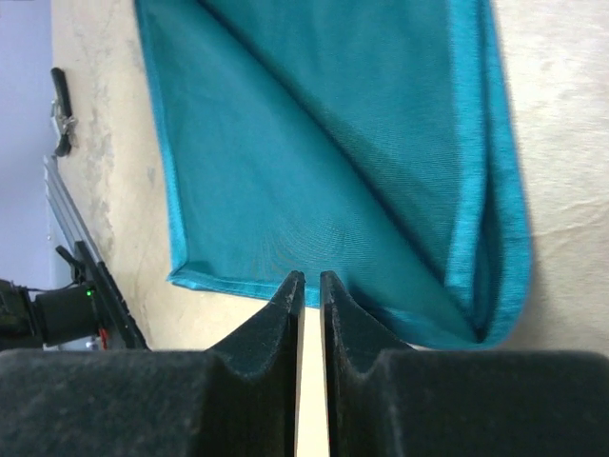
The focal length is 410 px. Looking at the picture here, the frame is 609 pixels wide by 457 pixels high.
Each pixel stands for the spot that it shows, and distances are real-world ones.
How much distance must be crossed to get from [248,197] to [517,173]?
0.145 meters

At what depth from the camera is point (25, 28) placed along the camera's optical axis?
545 millimetres

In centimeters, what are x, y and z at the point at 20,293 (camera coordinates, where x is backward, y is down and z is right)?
(-46.2, 7.3, -31.5)

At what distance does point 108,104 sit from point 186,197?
0.605ft

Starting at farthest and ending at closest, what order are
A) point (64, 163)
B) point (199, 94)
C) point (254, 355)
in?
point (64, 163) > point (199, 94) > point (254, 355)

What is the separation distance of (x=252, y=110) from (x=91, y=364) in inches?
7.43

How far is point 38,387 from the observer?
0.107ft

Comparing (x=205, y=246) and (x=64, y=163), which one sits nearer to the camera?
(x=205, y=246)

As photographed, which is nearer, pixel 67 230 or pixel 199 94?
pixel 199 94

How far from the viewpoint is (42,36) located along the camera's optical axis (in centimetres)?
56.1

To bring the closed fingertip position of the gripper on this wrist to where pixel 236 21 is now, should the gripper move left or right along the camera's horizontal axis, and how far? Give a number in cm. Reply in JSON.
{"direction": "left", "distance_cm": 3.8}

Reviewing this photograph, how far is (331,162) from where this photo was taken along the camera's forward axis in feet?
0.566

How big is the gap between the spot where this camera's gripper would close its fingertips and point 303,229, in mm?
50

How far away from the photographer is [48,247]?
2.441ft

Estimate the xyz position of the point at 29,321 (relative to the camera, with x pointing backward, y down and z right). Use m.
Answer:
(-0.440, 0.098, -0.291)

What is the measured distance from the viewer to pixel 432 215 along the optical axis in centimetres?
14.2

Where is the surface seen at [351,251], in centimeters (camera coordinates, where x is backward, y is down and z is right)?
(-17.0, 1.0, 1.9)

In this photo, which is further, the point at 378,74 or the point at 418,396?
the point at 378,74

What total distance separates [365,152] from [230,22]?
11.7cm

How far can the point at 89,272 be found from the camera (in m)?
0.512

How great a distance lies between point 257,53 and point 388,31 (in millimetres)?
83

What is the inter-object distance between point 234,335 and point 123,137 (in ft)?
1.130

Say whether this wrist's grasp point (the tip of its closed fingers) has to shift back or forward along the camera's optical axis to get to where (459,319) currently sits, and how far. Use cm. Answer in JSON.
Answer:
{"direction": "back", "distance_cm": 1.8}

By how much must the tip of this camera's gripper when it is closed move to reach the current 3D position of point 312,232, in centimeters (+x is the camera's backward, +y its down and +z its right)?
(-4.1, -1.6, 0.1)

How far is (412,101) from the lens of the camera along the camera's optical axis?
142 millimetres

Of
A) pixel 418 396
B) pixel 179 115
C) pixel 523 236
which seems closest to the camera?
pixel 418 396

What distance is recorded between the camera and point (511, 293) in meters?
0.123
